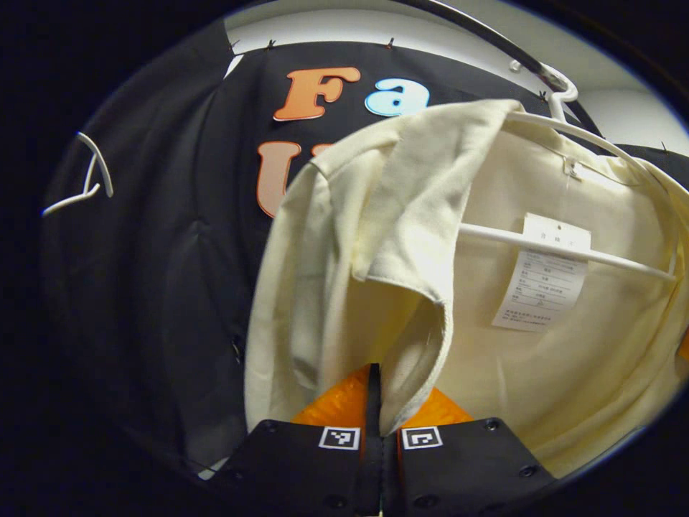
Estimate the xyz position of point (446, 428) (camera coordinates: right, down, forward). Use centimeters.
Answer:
(3.4, 7.3, 5.6)

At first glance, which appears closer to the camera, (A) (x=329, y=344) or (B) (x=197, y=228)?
(A) (x=329, y=344)

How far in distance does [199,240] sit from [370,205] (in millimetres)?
899

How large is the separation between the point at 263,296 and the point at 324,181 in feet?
0.374

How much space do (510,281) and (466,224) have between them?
0.052 m

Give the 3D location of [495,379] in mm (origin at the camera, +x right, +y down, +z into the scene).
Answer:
(116, 113, 130)

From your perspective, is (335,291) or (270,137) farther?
(270,137)

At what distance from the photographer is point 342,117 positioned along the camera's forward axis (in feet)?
2.194

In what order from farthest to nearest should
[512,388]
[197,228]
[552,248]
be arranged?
[197,228]
[512,388]
[552,248]

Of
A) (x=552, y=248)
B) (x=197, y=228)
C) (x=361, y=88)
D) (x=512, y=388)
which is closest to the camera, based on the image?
(x=552, y=248)

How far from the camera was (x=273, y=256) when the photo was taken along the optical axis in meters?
0.174

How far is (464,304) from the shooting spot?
133 millimetres

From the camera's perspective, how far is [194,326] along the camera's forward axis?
0.765 m

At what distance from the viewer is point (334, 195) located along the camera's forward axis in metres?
0.134

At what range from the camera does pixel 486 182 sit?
115 millimetres

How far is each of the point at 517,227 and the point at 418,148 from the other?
0.085 meters

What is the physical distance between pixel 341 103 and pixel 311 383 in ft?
2.947

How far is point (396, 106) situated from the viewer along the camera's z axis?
651 mm

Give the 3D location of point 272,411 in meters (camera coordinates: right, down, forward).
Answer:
(-0.092, 0.193, 0.197)

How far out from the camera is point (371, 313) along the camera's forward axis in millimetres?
134

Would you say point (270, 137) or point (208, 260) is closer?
point (270, 137)

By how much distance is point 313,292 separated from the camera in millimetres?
148

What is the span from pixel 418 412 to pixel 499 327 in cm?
9.7
